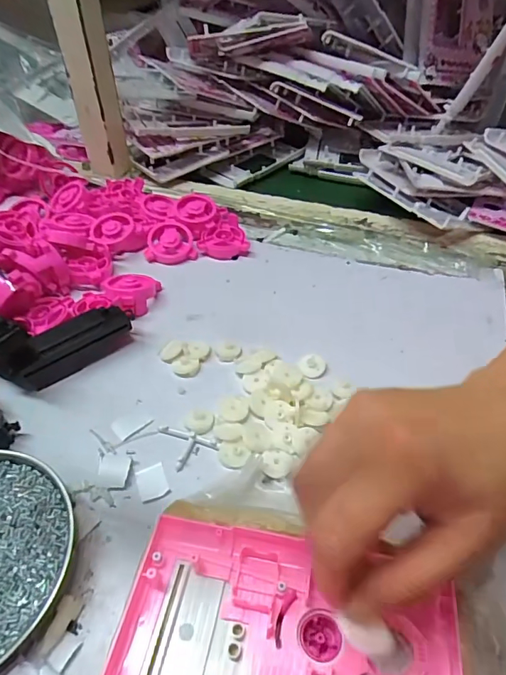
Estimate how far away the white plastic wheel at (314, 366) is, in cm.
38.7
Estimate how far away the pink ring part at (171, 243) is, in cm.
49.5
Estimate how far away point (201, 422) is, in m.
0.349
